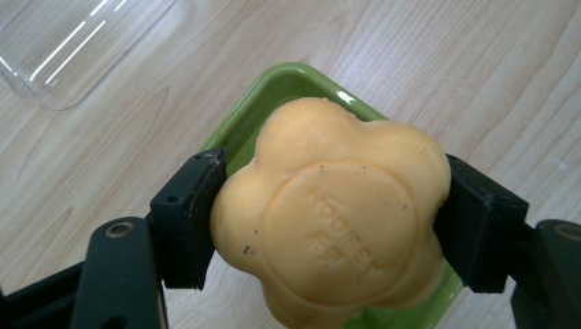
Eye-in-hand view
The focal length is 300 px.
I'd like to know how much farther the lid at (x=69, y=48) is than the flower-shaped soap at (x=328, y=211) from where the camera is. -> 140 mm
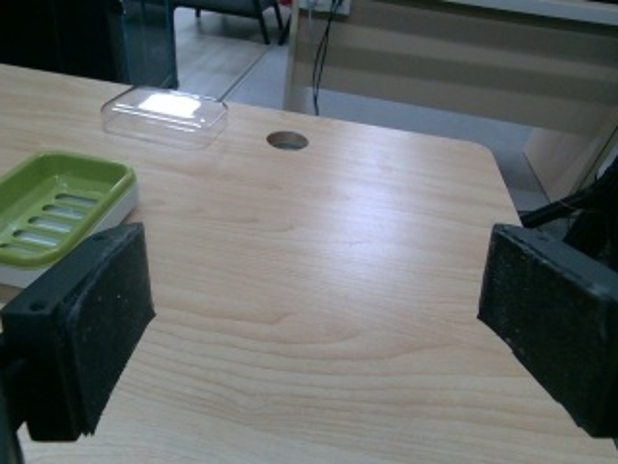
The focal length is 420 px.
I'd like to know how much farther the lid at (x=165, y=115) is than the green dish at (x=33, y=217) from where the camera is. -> 130 mm
